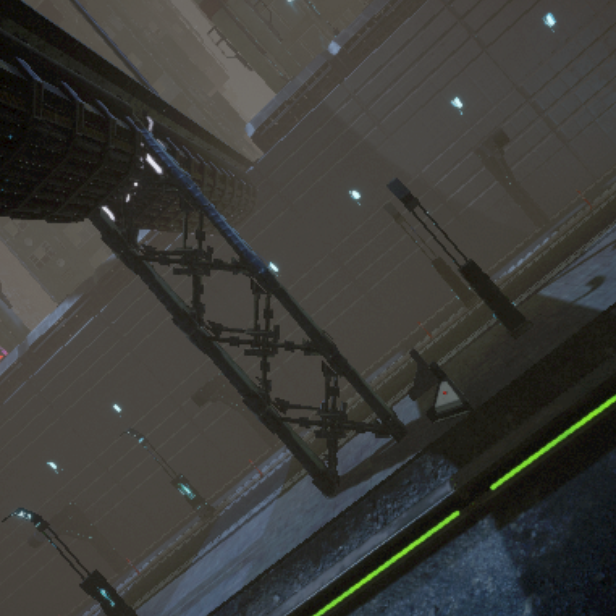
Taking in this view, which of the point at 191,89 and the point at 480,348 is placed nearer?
the point at 480,348

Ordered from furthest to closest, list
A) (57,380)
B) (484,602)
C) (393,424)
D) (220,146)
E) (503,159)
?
(57,380) → (503,159) → (220,146) → (393,424) → (484,602)

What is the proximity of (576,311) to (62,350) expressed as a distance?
26617 mm

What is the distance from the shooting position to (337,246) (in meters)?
26.9

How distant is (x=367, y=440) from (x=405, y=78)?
18167mm

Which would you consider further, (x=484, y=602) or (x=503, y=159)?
(x=503, y=159)

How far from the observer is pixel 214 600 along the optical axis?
47.3ft

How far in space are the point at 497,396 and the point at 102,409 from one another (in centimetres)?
2426

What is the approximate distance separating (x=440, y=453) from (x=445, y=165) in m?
17.3

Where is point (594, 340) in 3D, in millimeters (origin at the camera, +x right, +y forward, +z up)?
(6481, 11648, -728)

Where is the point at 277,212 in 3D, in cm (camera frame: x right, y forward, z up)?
(-158, 2702, 499)

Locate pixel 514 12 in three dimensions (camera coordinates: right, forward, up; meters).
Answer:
(9.84, 24.48, 14.04)

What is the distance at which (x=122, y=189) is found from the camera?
1414cm

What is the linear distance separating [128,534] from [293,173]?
22809mm

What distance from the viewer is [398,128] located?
25.8 meters

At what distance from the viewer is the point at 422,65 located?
25.3 meters

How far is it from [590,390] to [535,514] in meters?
2.65

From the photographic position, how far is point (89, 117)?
11.4 m

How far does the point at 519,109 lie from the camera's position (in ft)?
82.4

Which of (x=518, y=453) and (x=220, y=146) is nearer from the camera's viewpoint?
(x=518, y=453)

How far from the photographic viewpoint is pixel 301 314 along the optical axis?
14220mm

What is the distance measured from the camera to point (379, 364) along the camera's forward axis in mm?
25826

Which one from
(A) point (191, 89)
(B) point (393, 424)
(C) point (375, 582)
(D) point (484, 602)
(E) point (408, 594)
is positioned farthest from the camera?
(A) point (191, 89)
